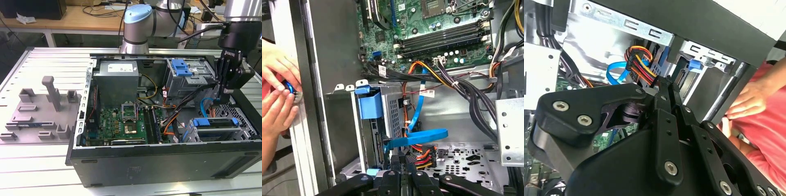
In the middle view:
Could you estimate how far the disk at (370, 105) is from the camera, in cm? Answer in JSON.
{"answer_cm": 19.6}
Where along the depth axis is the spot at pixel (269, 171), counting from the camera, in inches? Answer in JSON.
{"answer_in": 24.1}
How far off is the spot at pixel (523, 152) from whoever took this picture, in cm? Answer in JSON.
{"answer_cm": 14.0}
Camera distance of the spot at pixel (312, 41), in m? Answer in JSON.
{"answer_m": 0.208}
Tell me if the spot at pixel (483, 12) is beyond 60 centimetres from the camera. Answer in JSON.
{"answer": false}
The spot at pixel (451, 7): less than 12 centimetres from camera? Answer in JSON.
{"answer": false}
